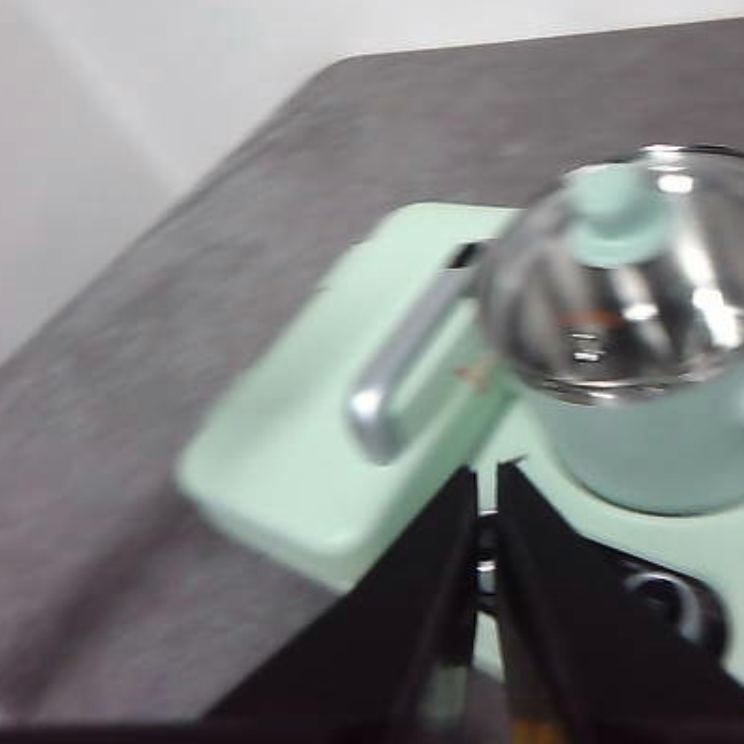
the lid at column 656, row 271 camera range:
372mm
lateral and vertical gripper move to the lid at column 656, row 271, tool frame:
right by 76mm, then down by 55mm
